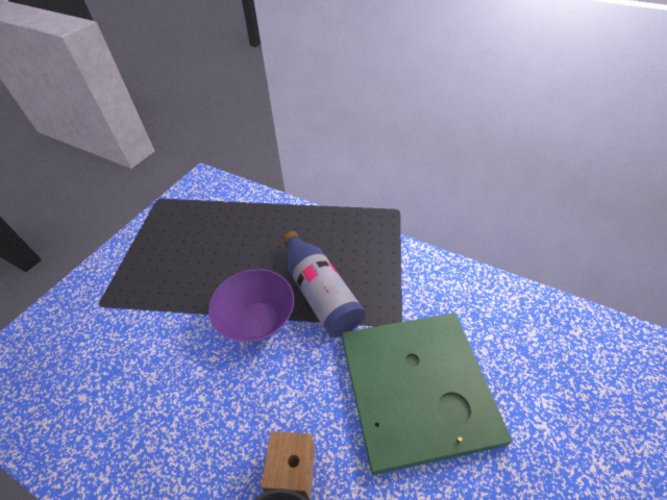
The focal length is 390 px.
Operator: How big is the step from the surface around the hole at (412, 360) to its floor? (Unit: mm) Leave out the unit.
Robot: 7
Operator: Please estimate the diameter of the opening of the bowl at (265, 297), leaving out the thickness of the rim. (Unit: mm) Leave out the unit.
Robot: 131
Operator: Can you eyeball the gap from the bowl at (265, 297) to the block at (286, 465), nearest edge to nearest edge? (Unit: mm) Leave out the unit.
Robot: 136
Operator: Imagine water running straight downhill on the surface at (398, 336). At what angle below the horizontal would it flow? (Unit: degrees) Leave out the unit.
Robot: 0
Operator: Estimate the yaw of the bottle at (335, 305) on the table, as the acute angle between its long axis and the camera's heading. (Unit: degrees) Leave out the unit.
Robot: 27
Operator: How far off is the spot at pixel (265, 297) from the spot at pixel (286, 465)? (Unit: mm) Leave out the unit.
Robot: 286
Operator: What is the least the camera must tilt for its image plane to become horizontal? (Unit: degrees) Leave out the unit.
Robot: 40
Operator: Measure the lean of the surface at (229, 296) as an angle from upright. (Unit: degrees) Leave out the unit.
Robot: 34
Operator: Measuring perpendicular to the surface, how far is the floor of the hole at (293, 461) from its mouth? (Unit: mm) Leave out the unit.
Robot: 20
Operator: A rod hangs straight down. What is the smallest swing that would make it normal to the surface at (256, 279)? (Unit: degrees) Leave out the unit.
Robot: 59
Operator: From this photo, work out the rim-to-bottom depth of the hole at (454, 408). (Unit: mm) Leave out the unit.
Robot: 7
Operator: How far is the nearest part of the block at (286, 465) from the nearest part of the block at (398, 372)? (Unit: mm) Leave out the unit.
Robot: 67
